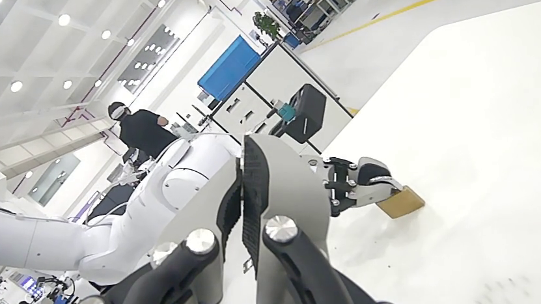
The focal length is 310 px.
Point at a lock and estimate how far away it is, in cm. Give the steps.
Location: (403, 204)
Endpoints: (387, 214), (417, 194)
Apparent size = √((417 - 387)² + (214 - 194)²) = 36 px
True size ≈ 4.3 cm
Depth = focal length · true size / apparent size = 310 · 4.3 / 36 = 37.0 cm
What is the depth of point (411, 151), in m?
0.445
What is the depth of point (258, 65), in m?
2.402
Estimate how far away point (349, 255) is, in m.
0.411
